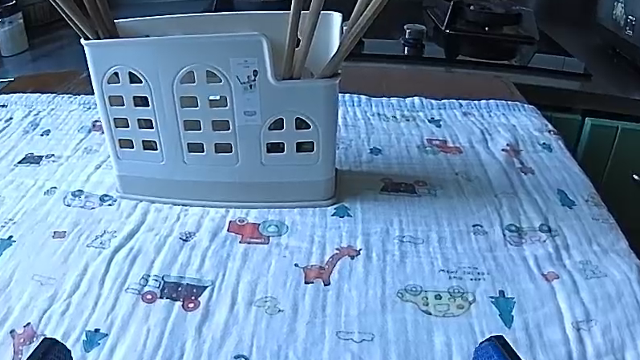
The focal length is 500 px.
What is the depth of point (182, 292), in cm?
31.5
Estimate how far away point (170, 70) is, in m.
0.338
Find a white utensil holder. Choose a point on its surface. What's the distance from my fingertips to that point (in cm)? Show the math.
Where the fingertips would meet: pixel (272, 340), depth ≈ 12.9 cm
White utensil holder: pixel (200, 123), depth ≈ 36.0 cm
Ahead = object depth - fingertip depth = 36.0 - 12.9 = 23.1 cm
Right of the fingertips ≈ -5.1 cm
Down from the fingertips ≈ -9.6 cm
Total distance = √(ahead² + right² + down²) = √(23.1² + (-5.1)² + (-9.6)²) = 25.5 cm
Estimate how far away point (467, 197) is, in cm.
39.5
